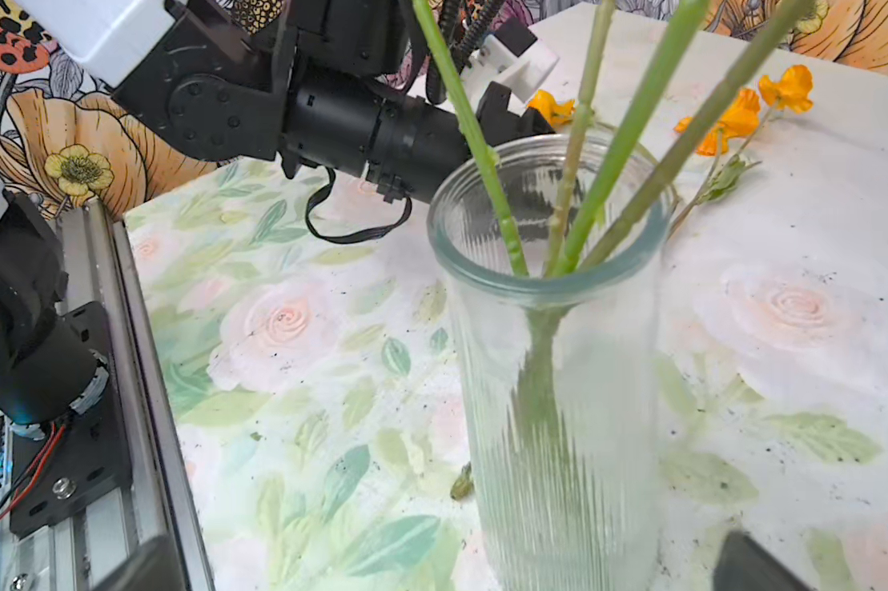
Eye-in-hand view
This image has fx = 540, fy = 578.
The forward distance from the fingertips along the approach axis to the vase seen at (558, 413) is 68 millimetres.
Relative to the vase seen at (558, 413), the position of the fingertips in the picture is lower.
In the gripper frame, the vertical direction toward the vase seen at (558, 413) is down.
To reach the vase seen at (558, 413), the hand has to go right.
